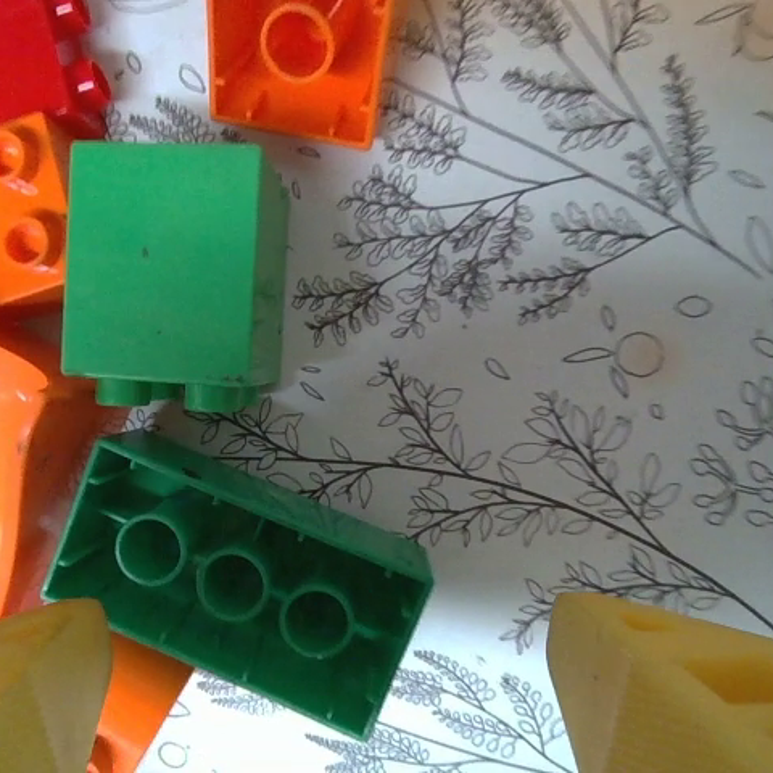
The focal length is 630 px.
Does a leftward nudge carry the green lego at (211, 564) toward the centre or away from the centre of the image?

away from the centre

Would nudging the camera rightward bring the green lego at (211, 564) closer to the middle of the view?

no

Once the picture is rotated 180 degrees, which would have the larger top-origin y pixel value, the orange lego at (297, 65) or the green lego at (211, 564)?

the orange lego

